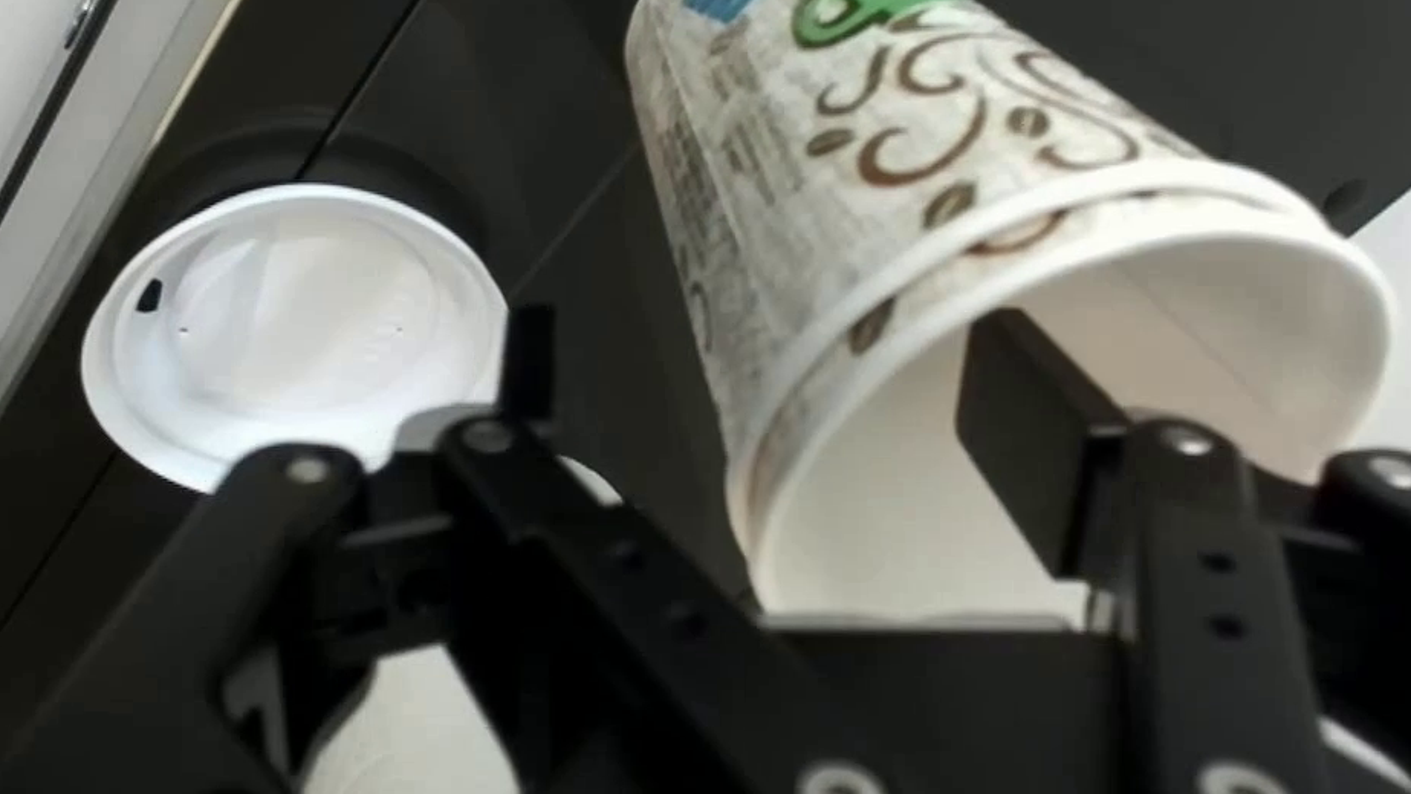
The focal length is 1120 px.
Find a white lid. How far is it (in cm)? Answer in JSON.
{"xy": [304, 326], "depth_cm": 26.2}
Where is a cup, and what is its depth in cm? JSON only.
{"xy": [885, 110], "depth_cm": 15.4}
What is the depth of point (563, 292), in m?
0.278
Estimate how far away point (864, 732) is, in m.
0.074
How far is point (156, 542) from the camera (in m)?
0.305
